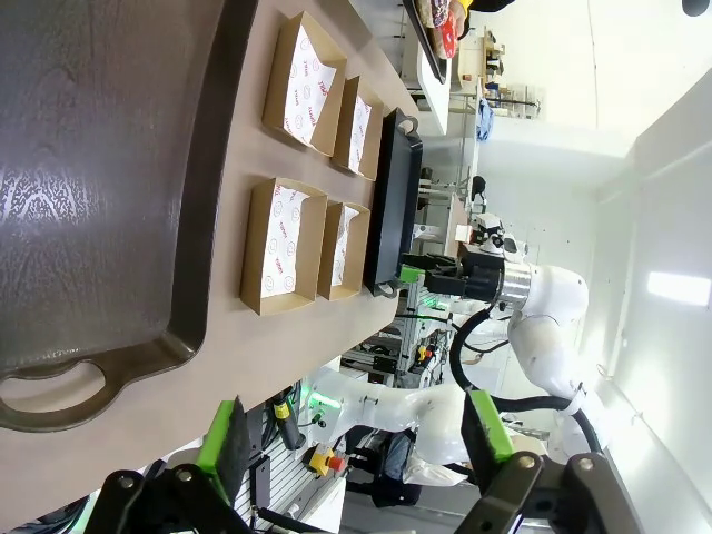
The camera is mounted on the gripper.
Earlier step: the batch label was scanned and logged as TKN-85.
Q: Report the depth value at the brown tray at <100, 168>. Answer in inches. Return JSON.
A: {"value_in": 8.9}
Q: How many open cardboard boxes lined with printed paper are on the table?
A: Four boxes
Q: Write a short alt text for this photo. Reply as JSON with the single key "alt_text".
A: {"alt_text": "A sideways view of a table with dark handled trays and paper-lined cardboard boxes, with a white robot arm beside it."}
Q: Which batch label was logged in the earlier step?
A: The batch label logged was TKN-85.
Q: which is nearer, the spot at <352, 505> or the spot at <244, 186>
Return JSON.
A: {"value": "spot at <244, 186>"}
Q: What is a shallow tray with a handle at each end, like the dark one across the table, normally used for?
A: Holding or carrying items
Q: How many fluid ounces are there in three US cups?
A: There are 24 US fluid ounces in three US cups.
